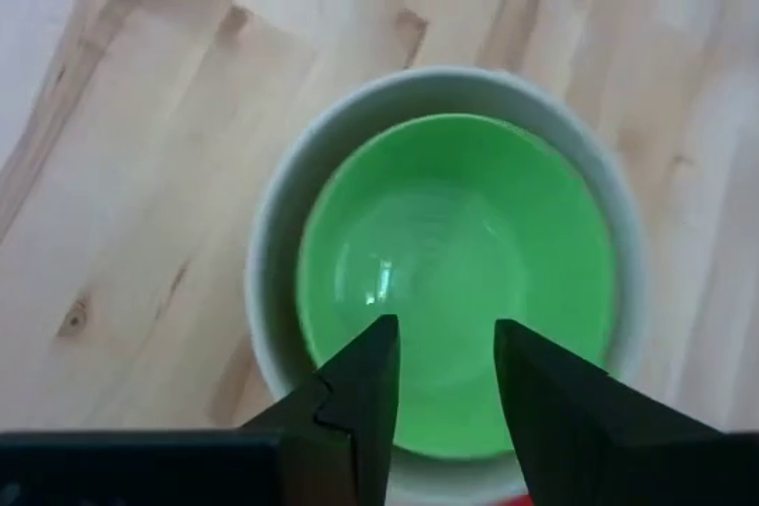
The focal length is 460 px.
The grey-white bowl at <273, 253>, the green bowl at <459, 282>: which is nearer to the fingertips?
the grey-white bowl
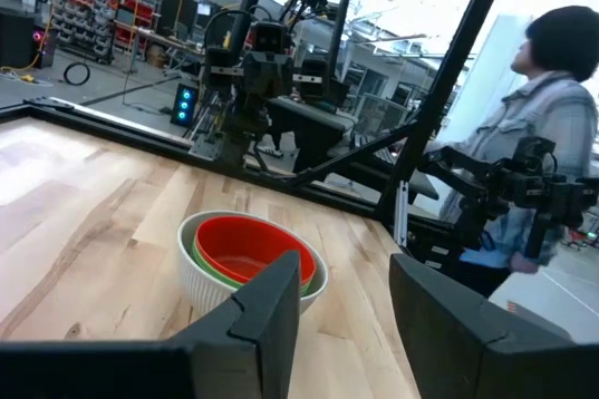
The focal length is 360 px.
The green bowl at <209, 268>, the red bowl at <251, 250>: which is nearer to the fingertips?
the green bowl
